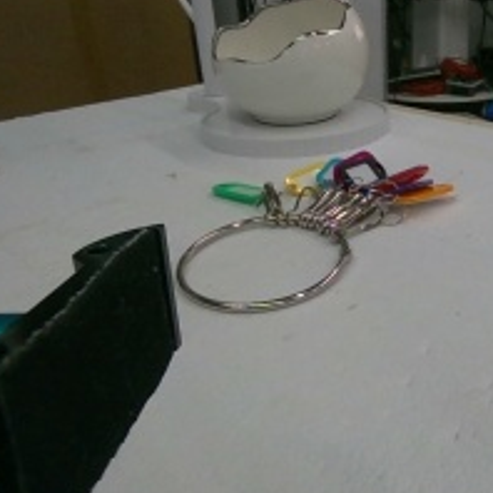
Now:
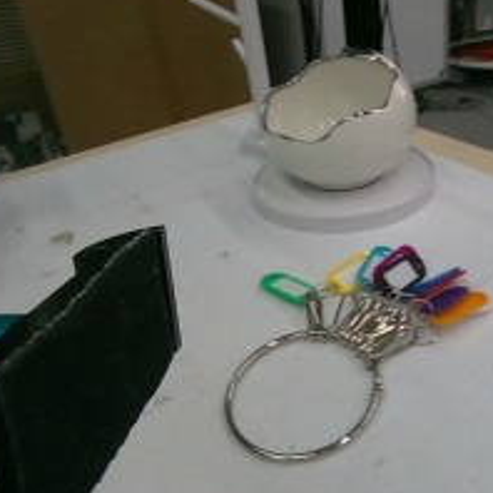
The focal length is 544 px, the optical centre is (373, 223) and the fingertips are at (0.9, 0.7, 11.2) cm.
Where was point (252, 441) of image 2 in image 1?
[209, 297]
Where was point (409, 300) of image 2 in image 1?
[372, 188]
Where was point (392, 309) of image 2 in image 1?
[354, 195]
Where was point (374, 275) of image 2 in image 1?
[334, 171]
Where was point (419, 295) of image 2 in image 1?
[383, 182]
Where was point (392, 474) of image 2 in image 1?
[366, 314]
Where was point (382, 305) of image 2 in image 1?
[344, 194]
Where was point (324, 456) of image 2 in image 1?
[292, 305]
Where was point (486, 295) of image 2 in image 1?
[452, 185]
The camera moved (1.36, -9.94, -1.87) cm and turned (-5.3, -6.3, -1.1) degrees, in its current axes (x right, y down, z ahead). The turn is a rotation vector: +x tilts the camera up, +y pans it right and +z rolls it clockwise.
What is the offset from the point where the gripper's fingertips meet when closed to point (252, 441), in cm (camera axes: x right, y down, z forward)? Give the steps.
Same point in image 1: (209, 297)
Lens distortion: small
Corrected for the turn = (209, 297) rotated by (5.3, 6.3, 1.1) degrees = (273, 242)
Parallax in y = 242 - 441 = -199 px
Pixels from centre = 242 - 223 = 19 px
Depth = (focal length * move down - pixels from centre * move ahead) / parallax = (544 * (-9.94) - 19 * (-1.87)) / (-199) = (-5407.36 - (-35.53)) / (-199) = -5371.83 / (-199) = 27.0 cm
Right of the camera = (x - centre x) * depth / focal length = (252 - 373) * 27.0 / 544 = -6.0 cm
Down from the camera = (y - centre y) * depth / focal length = (441 - 223) * 27.0 / 544 = 10.8 cm
From the fingertips = (right, down, depth) - fingertips = (-6.0, 10.8, 27.0) - (0.9, 0.7, 11.2) = (-6.9, 10.1, 15.8) cm
Would the fingertips close on that exact spot? no
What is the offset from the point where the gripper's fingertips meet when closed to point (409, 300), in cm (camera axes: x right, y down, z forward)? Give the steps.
Same point in image 1: (372, 188)
Lens distortion: small
Corrected for the turn = (372, 188) rotated by (5.3, 6.3, 1.1) degrees = (434, 137)
Parallax in y = 137 - 300 = -163 px
Pixels from centre = 137 - 223 = -86 px
Depth = (focal length * move down - pixels from centre * move ahead) / parallax = (544 * (-9.94) - (-86) * (-1.87)) / (-163) = (-5407.36 - 160.82) / (-163) = -5568.18 / (-163) = 34.2 cm
Right of the camera = (x - centre x) * depth / focal length = (409 - 373) * 34.2 / 544 = 2.3 cm
Down from the camera = (y - centre y) * depth / focal length = (300 - 223) * 34.2 / 544 = 4.8 cm
From the fingertips = (right, down, depth) - fingertips = (2.3, 4.8, 34.2) - (0.9, 0.7, 11.2) = (1.4, 4.1, 23.0) cm
Would the fingertips close on that exact spot? no
